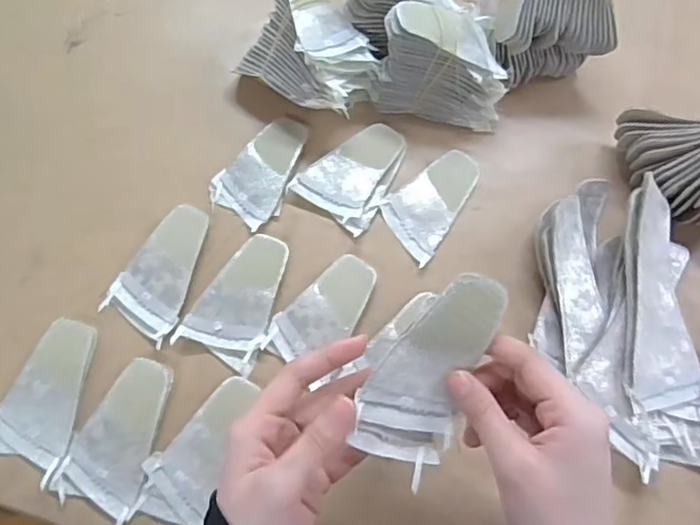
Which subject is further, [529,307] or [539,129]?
[539,129]

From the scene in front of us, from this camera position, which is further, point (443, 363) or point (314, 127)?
point (314, 127)

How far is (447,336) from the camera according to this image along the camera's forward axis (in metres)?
0.341

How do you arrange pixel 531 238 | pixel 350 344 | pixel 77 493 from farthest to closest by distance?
pixel 531 238 > pixel 77 493 > pixel 350 344

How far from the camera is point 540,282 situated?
18.55 inches

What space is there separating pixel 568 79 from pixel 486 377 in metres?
0.318

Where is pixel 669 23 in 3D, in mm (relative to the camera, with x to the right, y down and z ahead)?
(294, -221, 560)

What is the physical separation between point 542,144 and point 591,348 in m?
0.177

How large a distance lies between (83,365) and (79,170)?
167 millimetres

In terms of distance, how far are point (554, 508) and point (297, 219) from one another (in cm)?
27.2

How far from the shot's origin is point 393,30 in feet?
1.507

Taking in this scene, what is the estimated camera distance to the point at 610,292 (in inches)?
18.15

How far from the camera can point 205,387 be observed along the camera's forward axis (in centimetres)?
46.3

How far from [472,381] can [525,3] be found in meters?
0.295

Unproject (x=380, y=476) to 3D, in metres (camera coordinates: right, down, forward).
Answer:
(0.020, 0.143, 0.432)

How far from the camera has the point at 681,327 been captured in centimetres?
44.7

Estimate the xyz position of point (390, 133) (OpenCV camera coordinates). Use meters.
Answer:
(0.033, -0.109, 0.509)

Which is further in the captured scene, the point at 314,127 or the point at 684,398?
the point at 314,127

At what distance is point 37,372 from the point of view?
44.0 centimetres

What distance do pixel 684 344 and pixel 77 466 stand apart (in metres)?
0.428

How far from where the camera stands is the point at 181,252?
1.541 ft

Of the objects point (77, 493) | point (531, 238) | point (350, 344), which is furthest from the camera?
point (531, 238)

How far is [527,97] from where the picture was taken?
537 millimetres
